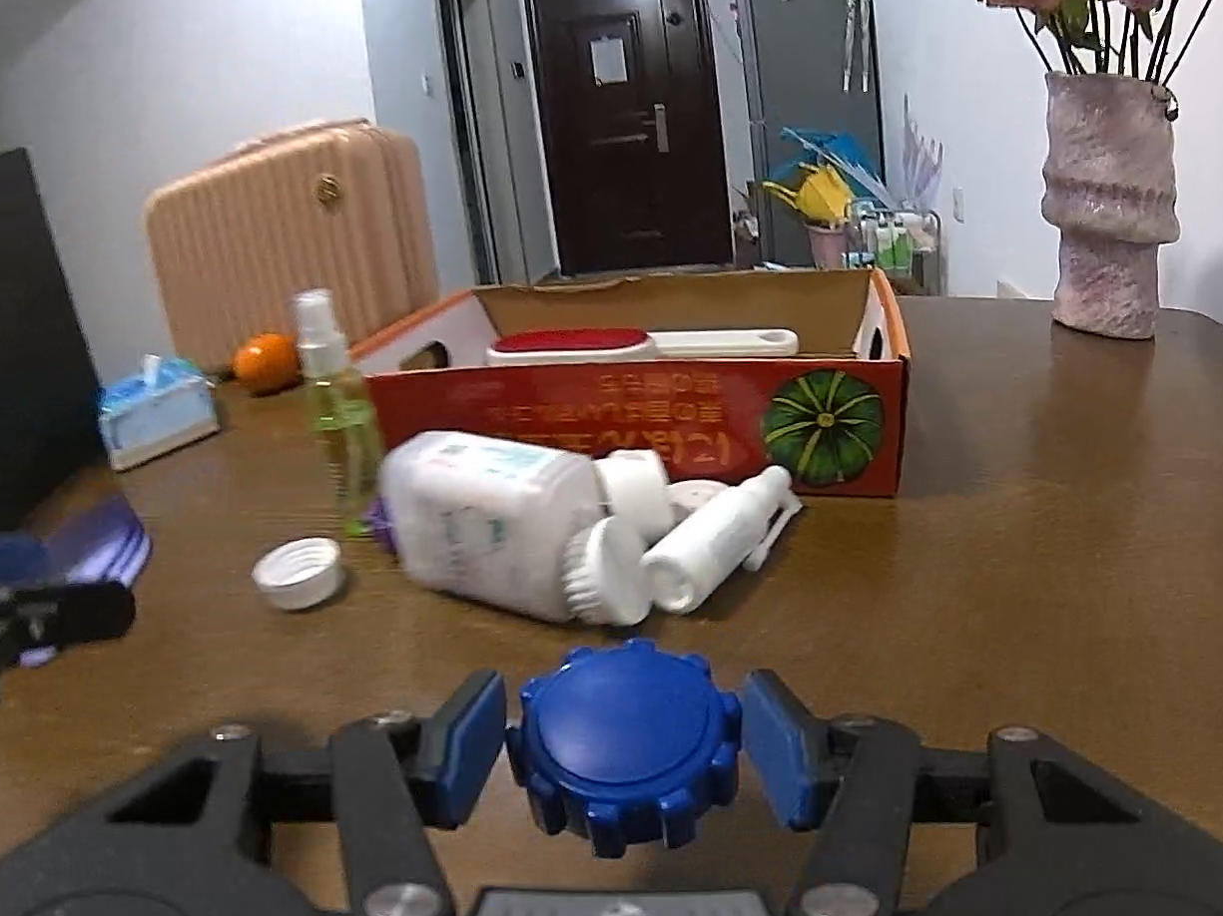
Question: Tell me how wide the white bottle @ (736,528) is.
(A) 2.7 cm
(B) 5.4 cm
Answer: A

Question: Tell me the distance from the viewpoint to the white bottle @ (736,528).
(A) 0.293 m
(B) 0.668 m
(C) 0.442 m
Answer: A

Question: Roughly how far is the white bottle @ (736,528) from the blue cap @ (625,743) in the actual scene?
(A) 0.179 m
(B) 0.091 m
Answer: A

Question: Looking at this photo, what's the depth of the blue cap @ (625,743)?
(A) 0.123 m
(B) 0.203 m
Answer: A

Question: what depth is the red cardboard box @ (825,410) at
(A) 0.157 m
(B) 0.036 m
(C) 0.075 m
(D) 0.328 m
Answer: D

